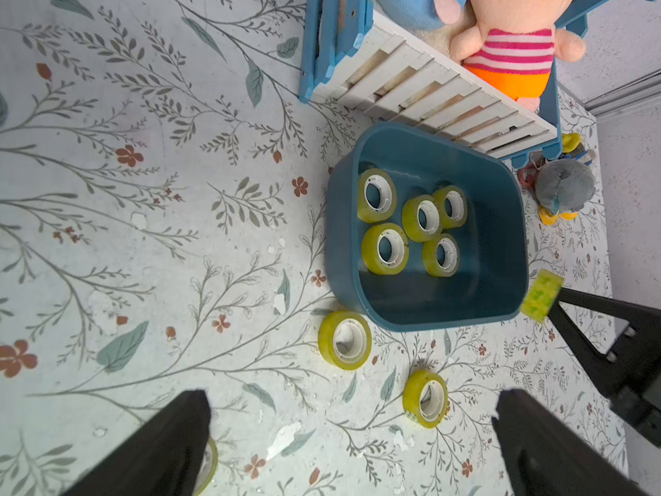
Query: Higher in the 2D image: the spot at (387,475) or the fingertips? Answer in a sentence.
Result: The fingertips are higher in the 2D image.
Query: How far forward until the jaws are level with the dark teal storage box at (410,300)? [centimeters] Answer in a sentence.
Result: For the fingertips to be even with the dark teal storage box at (410,300), the arm must advance 21.7 cm.
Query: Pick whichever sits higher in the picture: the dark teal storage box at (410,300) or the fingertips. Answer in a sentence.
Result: In the picture, the dark teal storage box at (410,300) appears higher than the fingertips.
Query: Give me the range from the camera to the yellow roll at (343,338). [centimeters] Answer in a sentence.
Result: The camera is separated from the yellow roll at (343,338) by 29.6 cm.
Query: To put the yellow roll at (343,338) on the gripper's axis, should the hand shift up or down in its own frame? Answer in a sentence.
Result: To aim directly at the yellow roll at (343,338), the end effector must shift, in its own frame, down.
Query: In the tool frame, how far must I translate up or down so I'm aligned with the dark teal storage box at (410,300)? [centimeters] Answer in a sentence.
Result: The up/down move of the end effector in its own frame that lines it up with the dark teal storage box at (410,300) is 14.0 cm down.
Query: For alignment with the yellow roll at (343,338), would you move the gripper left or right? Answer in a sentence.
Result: To line up with the yellow roll at (343,338), the gripper must shift left.
